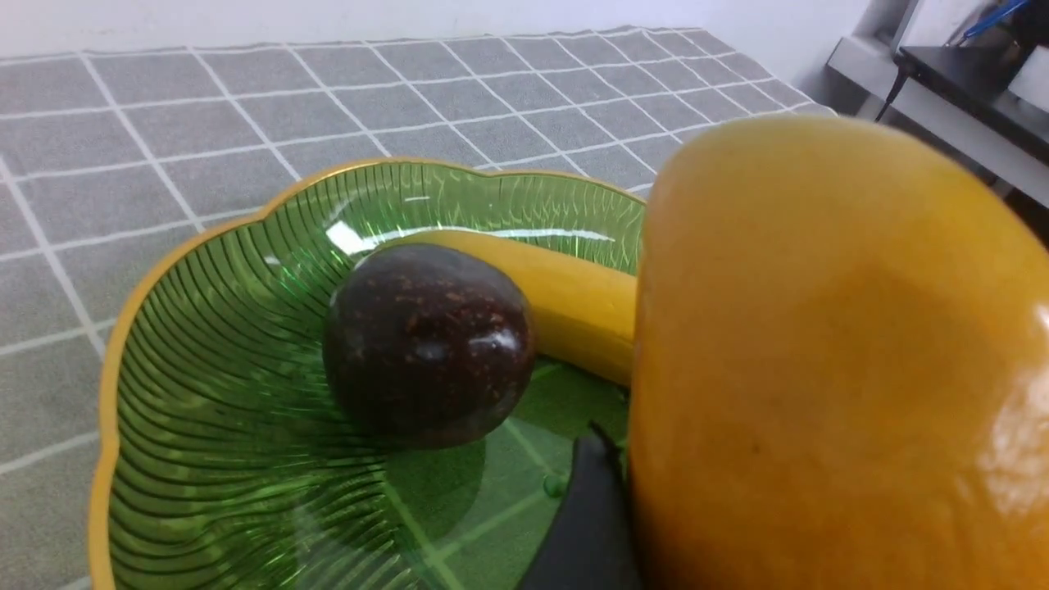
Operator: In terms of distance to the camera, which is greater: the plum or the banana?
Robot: banana
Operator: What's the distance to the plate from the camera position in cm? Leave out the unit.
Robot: 20.3
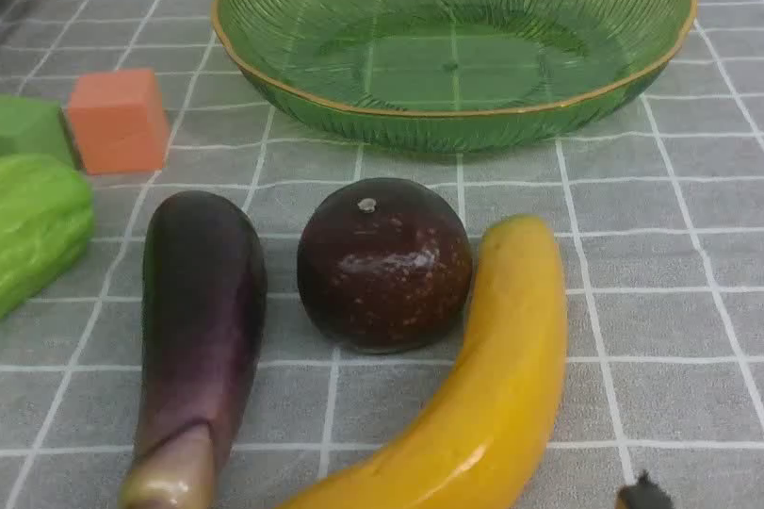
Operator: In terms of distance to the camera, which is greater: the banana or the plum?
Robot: plum
